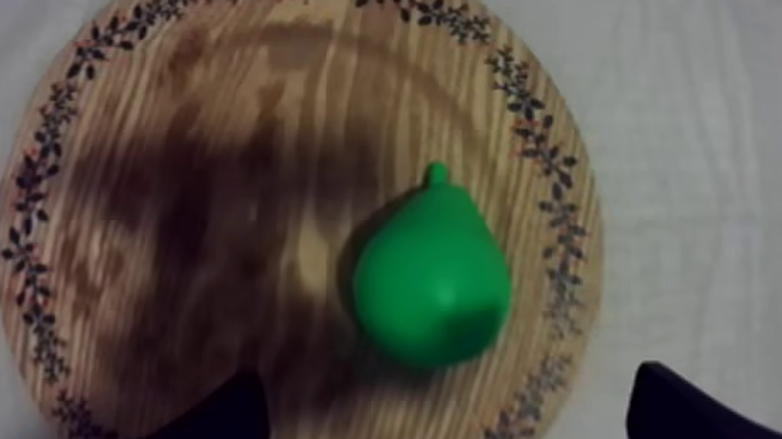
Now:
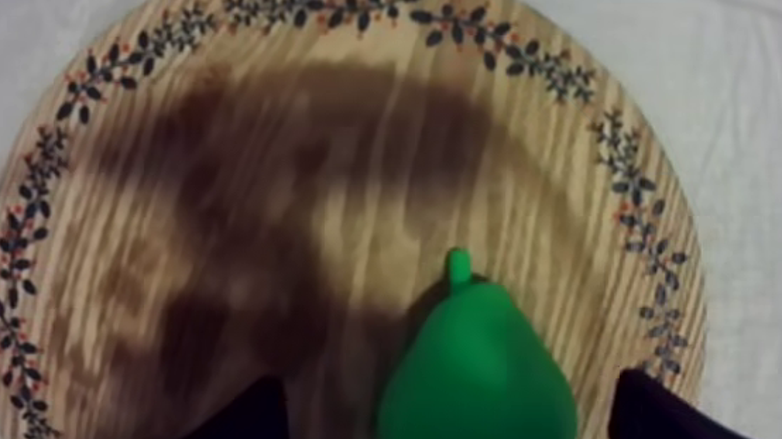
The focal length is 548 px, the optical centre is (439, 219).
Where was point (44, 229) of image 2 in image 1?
[56, 166]
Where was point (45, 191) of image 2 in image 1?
[57, 135]
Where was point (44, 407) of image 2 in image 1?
[52, 320]
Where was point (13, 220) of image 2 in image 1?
[29, 161]
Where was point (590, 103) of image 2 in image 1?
[486, 43]
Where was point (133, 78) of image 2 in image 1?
[130, 41]
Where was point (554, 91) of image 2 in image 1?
[456, 35]
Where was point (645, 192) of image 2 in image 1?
[536, 110]
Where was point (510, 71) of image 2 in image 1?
[421, 22]
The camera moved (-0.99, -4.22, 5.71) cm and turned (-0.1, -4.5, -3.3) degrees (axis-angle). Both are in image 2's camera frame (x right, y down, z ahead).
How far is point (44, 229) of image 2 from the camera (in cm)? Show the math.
In image 1: (56, 166)
Lens distortion: too large to triangulate
Depth ≈ 18.2 cm
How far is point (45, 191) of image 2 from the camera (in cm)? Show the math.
In image 1: (57, 135)
Lens distortion: too large to triangulate
Depth ≈ 18.3 cm
